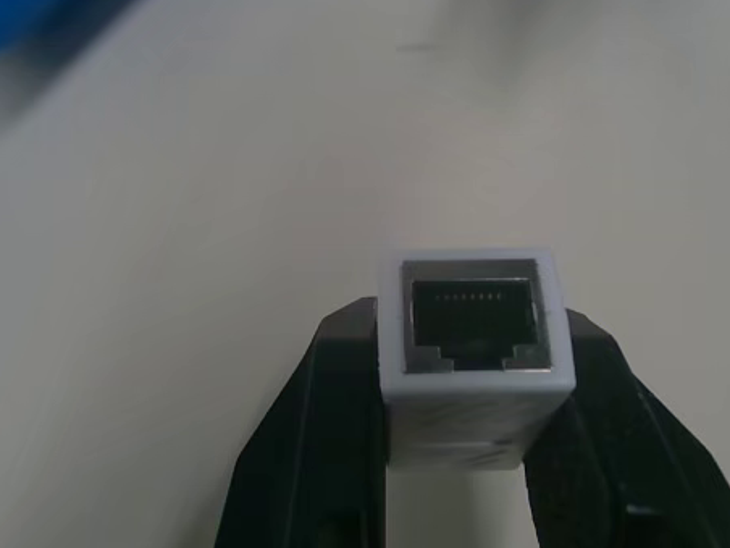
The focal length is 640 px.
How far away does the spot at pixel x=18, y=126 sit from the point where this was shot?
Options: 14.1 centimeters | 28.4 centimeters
14.1 centimeters

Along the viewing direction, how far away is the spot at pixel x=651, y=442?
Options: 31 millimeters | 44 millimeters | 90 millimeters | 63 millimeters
63 millimeters

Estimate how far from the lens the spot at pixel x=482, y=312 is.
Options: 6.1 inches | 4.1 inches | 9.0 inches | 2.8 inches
2.8 inches

